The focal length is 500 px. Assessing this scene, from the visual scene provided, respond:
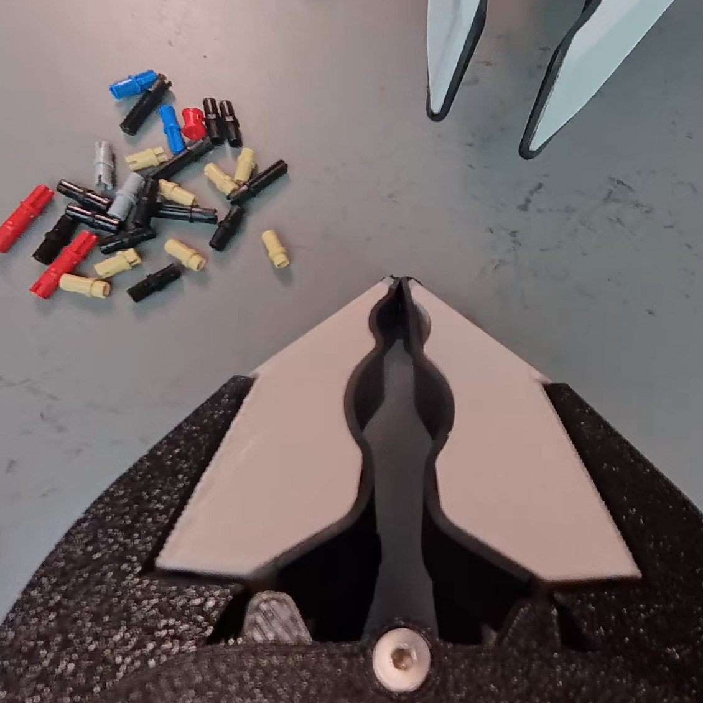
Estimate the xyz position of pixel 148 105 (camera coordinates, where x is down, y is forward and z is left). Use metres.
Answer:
(-0.083, 0.173, 0.066)

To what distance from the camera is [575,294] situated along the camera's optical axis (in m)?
0.178

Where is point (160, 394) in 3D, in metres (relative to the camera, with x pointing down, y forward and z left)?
(0.012, 0.157, 0.055)

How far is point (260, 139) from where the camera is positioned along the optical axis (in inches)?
7.07

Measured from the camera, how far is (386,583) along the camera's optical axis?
150 mm

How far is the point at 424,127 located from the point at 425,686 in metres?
0.184

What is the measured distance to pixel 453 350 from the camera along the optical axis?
10.5 cm

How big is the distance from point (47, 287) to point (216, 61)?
9.9 cm

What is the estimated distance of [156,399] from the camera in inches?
6.16

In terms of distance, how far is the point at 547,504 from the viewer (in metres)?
0.071

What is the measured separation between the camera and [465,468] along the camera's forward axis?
7.8 centimetres

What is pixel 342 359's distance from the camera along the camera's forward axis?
10.4 cm

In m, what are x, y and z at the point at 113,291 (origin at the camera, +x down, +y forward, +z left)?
(-0.019, 0.163, 0.071)

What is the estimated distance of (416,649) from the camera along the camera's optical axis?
0.052 meters
